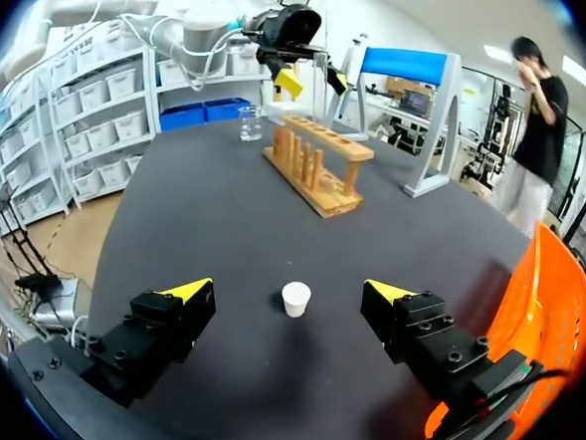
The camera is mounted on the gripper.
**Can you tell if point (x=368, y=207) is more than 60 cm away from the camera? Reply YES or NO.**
NO

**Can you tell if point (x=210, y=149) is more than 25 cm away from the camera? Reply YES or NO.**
YES

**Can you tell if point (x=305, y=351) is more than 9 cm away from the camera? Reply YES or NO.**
YES

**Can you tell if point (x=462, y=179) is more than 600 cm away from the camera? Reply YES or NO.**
NO

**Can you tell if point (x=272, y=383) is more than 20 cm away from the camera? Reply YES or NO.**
NO

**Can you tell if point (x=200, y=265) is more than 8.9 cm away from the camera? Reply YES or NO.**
YES

